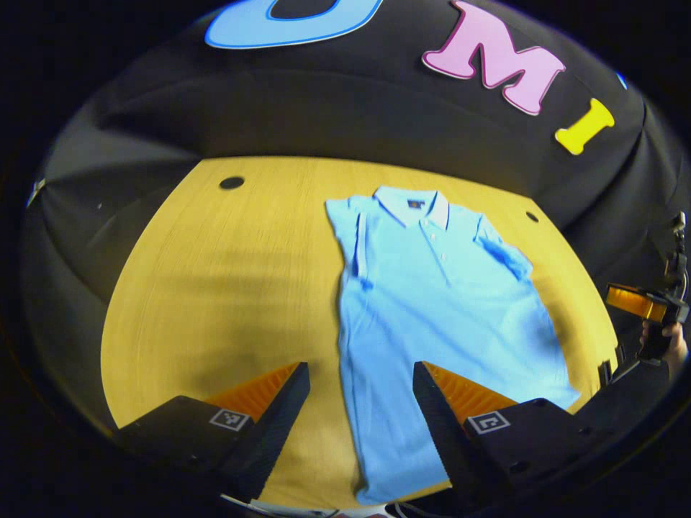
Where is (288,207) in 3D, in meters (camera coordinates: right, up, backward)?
(-0.101, 0.104, -0.392)

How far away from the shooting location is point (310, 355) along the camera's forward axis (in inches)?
8.87

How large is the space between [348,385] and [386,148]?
1.698ft

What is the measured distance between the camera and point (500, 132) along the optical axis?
0.374 meters

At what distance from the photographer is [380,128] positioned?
404 millimetres

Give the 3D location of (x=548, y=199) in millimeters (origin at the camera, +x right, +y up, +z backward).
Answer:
(725, 255, -562)

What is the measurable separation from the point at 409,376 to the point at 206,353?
230 mm

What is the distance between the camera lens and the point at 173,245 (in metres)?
0.299

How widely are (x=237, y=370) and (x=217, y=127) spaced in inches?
19.44

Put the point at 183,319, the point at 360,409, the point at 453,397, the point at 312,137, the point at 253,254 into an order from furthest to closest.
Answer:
the point at 312,137
the point at 253,254
the point at 183,319
the point at 360,409
the point at 453,397

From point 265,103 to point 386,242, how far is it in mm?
375

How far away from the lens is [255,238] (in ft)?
1.095

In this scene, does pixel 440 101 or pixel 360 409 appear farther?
pixel 440 101

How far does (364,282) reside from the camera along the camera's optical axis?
28.6 cm

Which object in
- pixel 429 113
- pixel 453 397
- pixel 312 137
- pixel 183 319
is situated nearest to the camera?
pixel 453 397

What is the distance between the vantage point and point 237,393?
0.090 m

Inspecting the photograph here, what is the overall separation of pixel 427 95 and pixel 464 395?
498 mm

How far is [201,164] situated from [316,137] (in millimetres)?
306

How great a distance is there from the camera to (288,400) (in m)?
0.096

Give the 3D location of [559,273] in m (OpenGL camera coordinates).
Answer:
(0.528, -0.036, -0.386)

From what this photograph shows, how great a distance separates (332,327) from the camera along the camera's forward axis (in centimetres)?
25.2

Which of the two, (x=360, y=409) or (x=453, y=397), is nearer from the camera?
(x=453, y=397)

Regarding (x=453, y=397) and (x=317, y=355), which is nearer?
(x=453, y=397)
